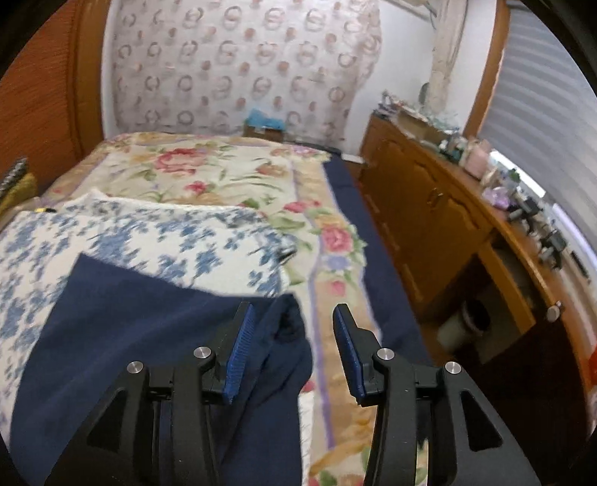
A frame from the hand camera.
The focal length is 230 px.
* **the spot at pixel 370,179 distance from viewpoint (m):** 1.82
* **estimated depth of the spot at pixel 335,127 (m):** 1.80
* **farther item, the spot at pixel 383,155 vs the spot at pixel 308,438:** spot at pixel 383,155
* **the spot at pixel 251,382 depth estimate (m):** 0.14
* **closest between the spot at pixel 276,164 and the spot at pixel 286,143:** spot at pixel 276,164
